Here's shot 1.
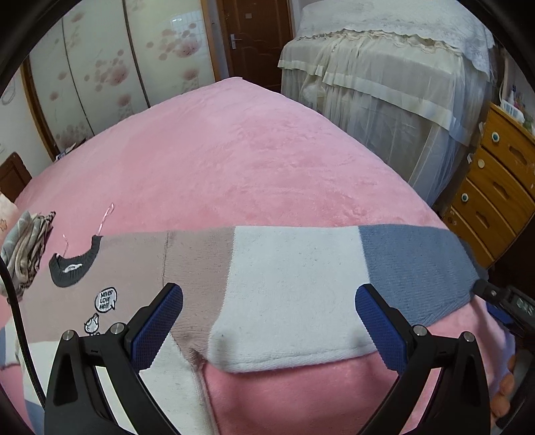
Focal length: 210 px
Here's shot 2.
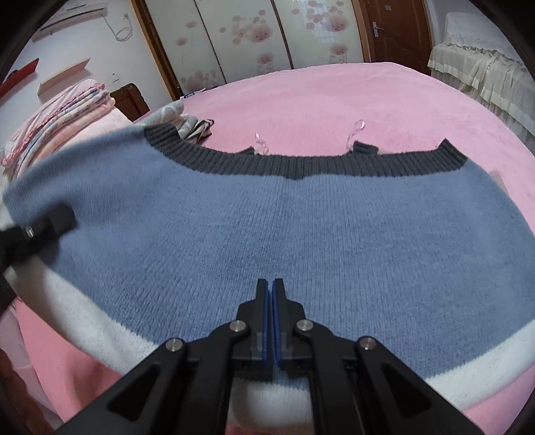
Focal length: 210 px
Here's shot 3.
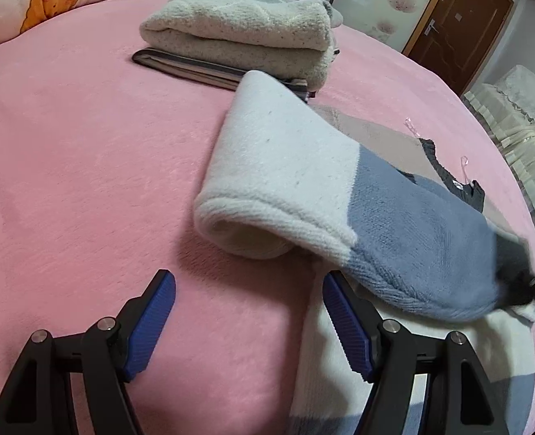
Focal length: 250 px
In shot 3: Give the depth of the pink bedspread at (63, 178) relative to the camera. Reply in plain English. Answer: The camera is 12.5 cm from the pink bedspread at (63, 178).
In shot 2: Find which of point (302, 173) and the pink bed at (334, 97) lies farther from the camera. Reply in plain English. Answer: The pink bed at (334, 97) is farther.
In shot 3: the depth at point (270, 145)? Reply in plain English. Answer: I'd estimate 12.4 cm.
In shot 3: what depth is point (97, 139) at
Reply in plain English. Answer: The camera is 15.3 cm from point (97, 139).
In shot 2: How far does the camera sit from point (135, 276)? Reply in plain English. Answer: It's roughly 12.0 cm from the lens.
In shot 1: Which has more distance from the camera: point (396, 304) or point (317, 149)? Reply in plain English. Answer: It would be point (317, 149).
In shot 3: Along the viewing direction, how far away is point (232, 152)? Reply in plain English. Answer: 11.9 cm from the camera.
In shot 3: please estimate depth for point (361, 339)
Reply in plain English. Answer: Depth: 7.3 cm.
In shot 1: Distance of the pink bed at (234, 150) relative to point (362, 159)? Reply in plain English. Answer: About 24.0 cm.
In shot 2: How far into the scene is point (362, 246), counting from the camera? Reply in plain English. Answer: 13.0 cm from the camera.
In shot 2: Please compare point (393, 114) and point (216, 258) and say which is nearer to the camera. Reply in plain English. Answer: Point (216, 258), by the look of it.
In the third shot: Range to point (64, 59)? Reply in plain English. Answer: About 19.9 cm.
